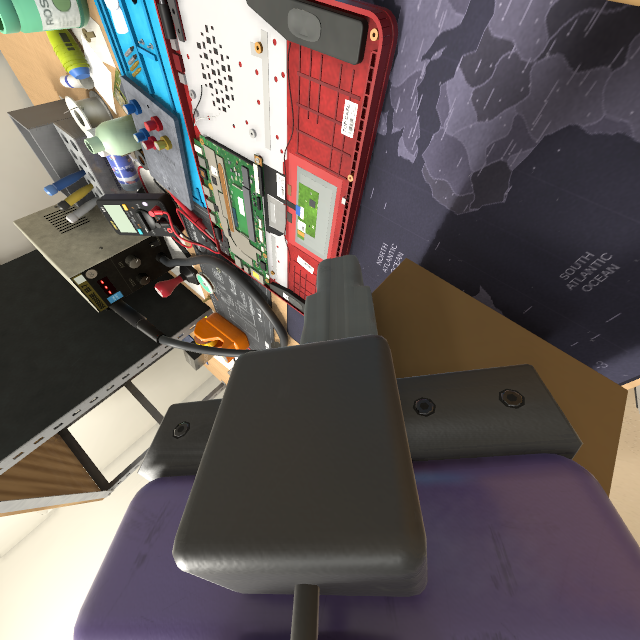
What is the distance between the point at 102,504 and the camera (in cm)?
158.4

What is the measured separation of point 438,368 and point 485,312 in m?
0.05

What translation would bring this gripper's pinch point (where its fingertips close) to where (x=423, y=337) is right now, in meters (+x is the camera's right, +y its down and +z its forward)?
(0.041, 0.030, -0.005)

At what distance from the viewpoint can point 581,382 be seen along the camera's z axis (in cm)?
14.6

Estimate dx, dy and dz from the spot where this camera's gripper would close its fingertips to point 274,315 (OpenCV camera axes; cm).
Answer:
(-8.5, 1.4, 32.2)

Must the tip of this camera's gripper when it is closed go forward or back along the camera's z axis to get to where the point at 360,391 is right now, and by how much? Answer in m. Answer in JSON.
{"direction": "back", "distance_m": 0.110}

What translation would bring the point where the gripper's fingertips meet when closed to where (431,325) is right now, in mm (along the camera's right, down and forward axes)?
(47, 24, 0)

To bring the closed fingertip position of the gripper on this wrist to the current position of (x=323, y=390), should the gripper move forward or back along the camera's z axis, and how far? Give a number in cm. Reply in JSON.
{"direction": "back", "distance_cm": 10.8}

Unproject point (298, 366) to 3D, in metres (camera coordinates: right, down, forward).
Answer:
(-0.004, 0.008, 0.054)

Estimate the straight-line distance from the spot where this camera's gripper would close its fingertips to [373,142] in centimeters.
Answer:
11.4

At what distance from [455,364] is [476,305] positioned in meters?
0.04

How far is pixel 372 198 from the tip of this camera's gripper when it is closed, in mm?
114

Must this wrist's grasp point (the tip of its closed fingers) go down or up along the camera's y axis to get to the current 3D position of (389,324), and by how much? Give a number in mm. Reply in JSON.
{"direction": "down", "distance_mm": 24}

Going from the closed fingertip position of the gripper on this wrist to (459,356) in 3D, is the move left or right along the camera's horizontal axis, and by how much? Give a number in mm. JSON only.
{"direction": "right", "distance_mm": 58}

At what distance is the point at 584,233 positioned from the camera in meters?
0.16

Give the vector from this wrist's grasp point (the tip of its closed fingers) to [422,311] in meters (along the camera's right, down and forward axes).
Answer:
(0.044, 0.017, 0.005)

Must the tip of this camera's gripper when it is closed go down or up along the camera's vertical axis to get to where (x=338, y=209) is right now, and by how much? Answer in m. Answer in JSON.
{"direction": "up", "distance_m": 0.072}

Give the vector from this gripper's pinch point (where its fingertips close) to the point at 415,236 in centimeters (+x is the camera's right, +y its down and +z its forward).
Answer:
(6.3, -4.4, 7.6)

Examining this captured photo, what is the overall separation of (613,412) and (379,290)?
4.86 inches

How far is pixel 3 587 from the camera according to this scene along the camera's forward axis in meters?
1.38
